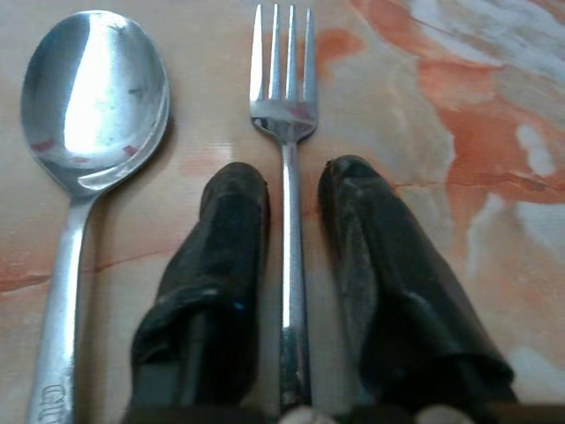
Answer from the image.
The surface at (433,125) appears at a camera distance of 13 cm.
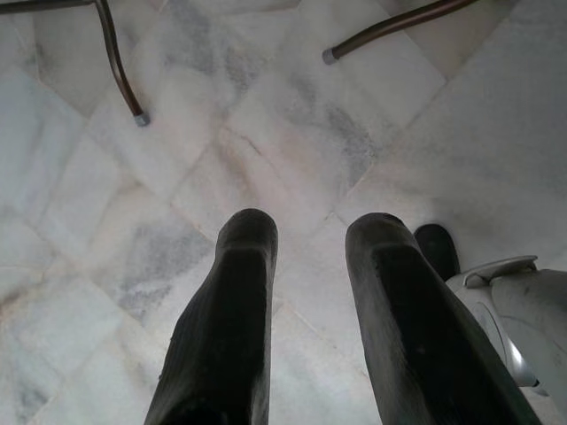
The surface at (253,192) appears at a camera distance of 68 cm.
